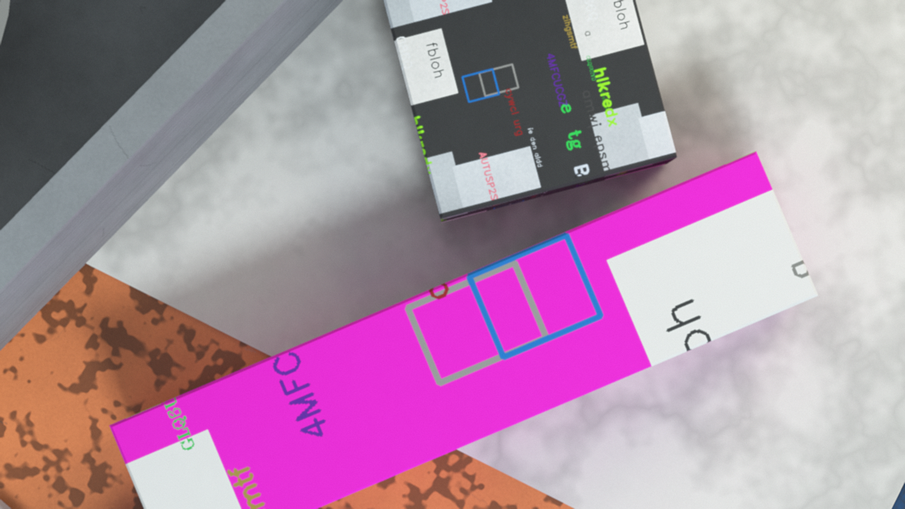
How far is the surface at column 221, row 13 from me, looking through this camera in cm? 51.6 cm
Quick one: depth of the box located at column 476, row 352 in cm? 55.2 cm
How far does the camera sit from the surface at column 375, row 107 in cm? 59.0 cm
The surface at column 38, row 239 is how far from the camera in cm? 51.4 cm
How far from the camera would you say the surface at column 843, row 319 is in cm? 58.8 cm
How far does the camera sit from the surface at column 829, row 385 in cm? 58.8 cm
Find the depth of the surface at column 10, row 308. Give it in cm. 54.7 cm
